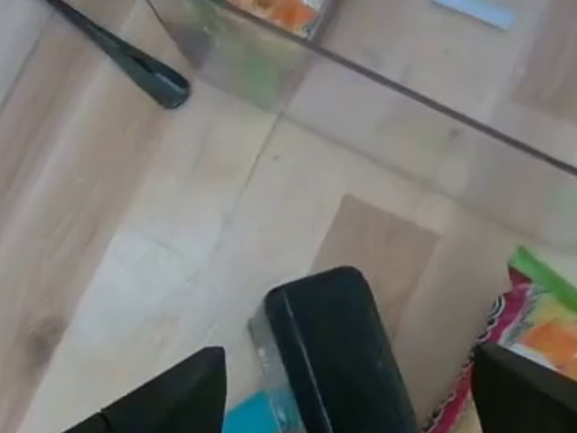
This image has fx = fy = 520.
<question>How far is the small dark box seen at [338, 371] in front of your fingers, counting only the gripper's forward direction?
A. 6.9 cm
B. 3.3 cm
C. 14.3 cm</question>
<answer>B.</answer>
